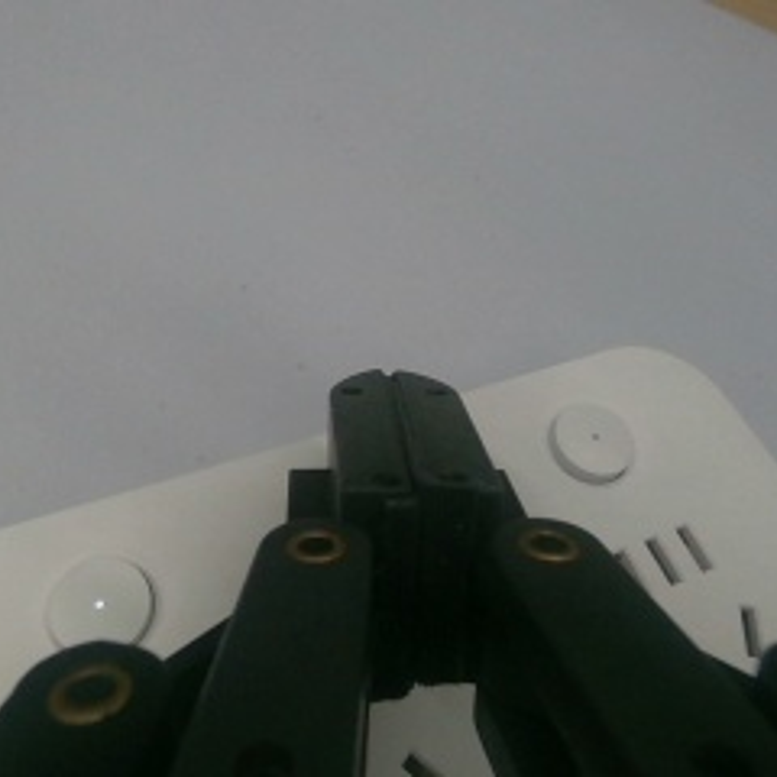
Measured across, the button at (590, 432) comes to 1.4 cm.
